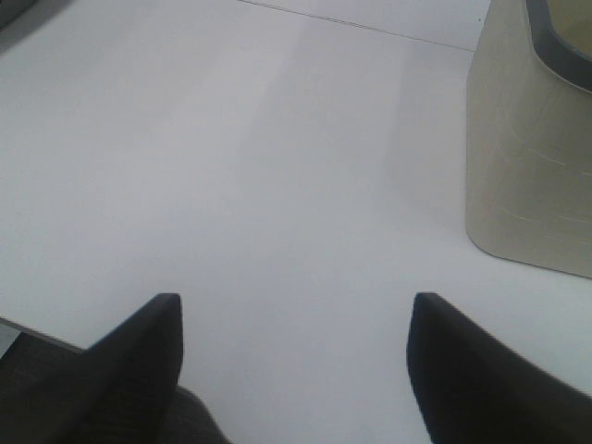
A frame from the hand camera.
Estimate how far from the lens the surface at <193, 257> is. about 41.3 cm
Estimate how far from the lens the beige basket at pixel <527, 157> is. about 34.2 cm
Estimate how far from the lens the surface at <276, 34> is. about 65.8 cm
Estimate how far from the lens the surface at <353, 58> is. about 63.0 cm
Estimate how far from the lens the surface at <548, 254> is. about 41.2 cm
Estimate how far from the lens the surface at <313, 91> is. about 57.9 cm
